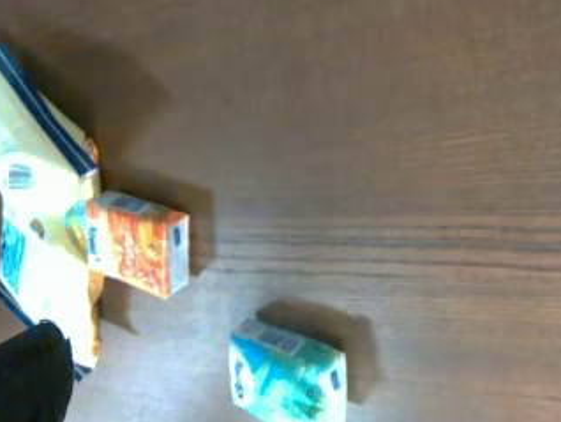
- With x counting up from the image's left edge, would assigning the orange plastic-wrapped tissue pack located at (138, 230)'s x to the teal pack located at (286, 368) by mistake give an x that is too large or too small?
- Too small
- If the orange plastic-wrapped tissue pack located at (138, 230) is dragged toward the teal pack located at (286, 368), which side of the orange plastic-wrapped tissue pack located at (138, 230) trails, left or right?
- Left
